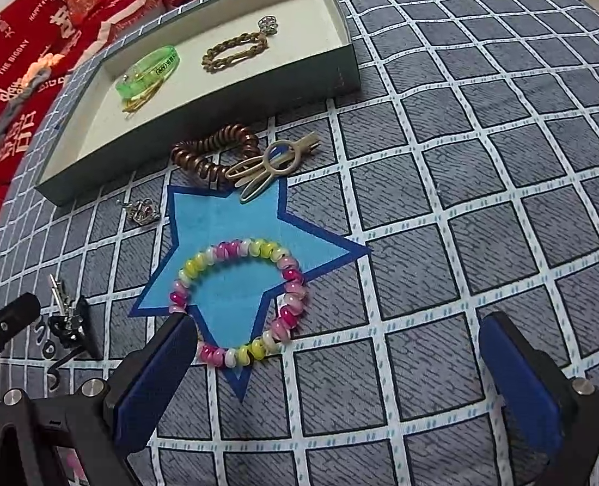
* **distance from camera to the point at (530, 416):** 62 mm.
* **the small silver charm at (145, 210) depth (from camera):** 204 mm.
* **the cream clip at (272, 164)-the shallow grey box at (73, 180) closer to camera:** The cream clip.
* **camera-to-point at (459, 90) distance:** 171 mm.
* **the point at (569, 57) z distance from camera:** 155 mm.
* **proximity winner the point at (442, 269) vs the point at (354, 475):** The point at (354, 475).
* **camera-to-point at (334, 423) distance:** 120 mm.
